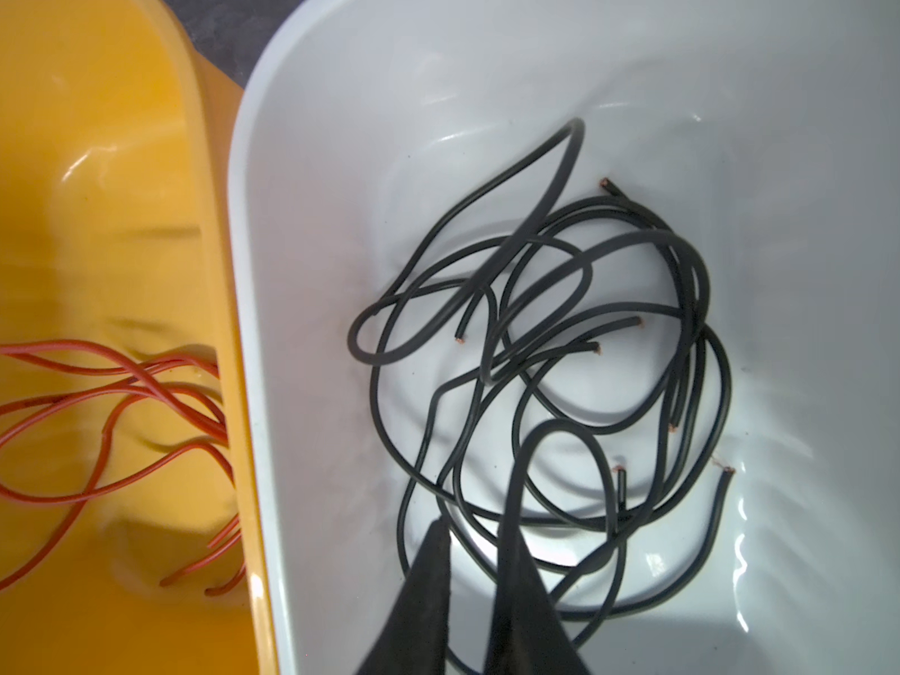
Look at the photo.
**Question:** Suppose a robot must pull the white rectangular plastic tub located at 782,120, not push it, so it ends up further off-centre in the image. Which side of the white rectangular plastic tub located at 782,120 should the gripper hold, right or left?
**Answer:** right

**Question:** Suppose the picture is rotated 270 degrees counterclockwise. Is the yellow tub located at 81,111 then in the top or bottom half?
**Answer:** top

